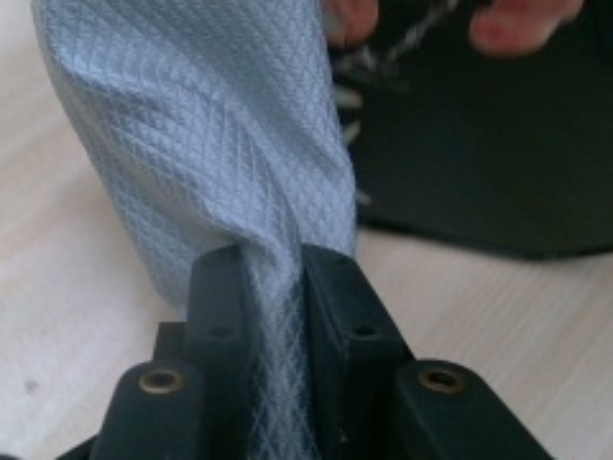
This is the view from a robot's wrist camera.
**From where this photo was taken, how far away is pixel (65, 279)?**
5.9 in

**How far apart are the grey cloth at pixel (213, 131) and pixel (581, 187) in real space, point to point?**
4.3 in

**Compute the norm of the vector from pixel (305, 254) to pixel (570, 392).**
4.8 in

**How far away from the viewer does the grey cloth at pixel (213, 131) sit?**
3.6 in

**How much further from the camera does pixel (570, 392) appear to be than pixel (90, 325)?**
1.2 in

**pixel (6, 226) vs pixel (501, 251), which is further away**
pixel (501, 251)

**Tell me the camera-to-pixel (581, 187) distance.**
6.2 in

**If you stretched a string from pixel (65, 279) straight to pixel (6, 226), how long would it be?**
0.9 in

